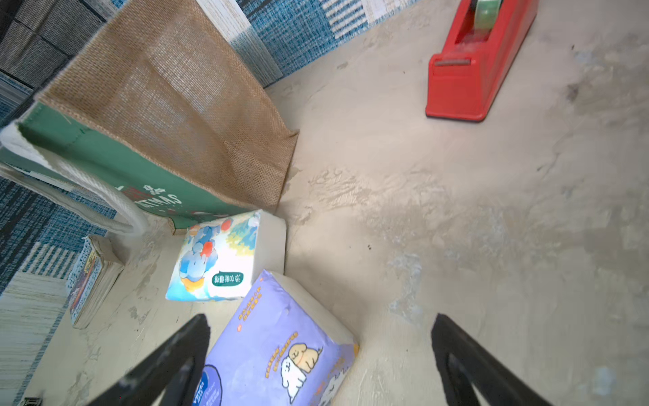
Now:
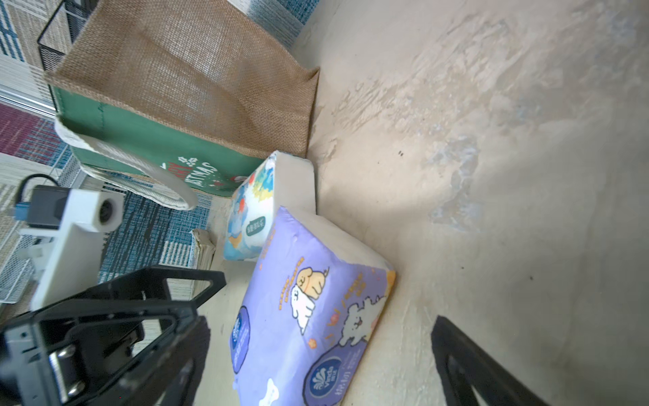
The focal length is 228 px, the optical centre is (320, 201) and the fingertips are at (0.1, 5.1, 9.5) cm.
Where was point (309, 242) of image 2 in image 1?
[302, 319]
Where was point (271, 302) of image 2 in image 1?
[255, 368]
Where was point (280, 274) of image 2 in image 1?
[267, 342]
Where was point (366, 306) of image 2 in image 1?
[340, 375]
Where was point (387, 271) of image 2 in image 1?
[354, 345]
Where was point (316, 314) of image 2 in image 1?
[306, 385]
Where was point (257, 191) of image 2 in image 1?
[234, 243]
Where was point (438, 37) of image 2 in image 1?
[404, 171]
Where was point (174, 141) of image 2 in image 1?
[153, 175]
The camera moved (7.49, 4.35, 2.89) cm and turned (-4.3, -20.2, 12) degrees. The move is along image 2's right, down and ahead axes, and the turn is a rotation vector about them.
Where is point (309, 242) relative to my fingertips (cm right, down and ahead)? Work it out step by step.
In image 1: (302, 319)
Lens distortion: small
Without the rotation = (302, 319) rotated by (4.3, 20.2, -12) degrees = (407, 296)
Disparity in x = 407 − 309 = 98 px
Pixels from centre = 407 − 320 = 87 px
Depth = (focal length × move right − pixels from centre × move ahead) / disparity = (228 × 7.49 − 87 × 2.89) / 98 = (1707.72 − 251.43) / 98 = 1456.29 / 98 = 14.9 cm
Right of the camera ≈ -0.7 cm
Down from the camera ≈ 2.5 cm
Offset = (right, down, depth) − fingertips = (-0.7, 2.5, 14.9) − (0.1, 5.1, 9.5) = (-0.8, -2.6, 5.4) cm
Between the fingers? no
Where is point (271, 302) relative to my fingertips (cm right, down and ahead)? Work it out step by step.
In image 1: (255, 368)
Lens distortion: small
Without the rotation = (255, 368) rotated by (4.3, 20.2, -12) degrees = (370, 343)
Disparity in x = 370 − 271 = 99 px
Pixels from centre = 370 − 320 = 50 px
Depth = (focal length × move right − pixels from centre × move ahead) / disparity = (228 × 7.49 − 50 × 2.89) / 99 = (1707.72 − 144.5) / 99 = 1563.22 / 99 = 15.8 cm
Right of the camera ≈ -3.5 cm
Down from the camera ≈ 6.6 cm
Offset = (right, down, depth) − fingertips = (-3.5, 6.6, 15.8) − (0.1, 5.1, 9.5) = (-3.6, 1.5, 6.3) cm
Between the fingers? no
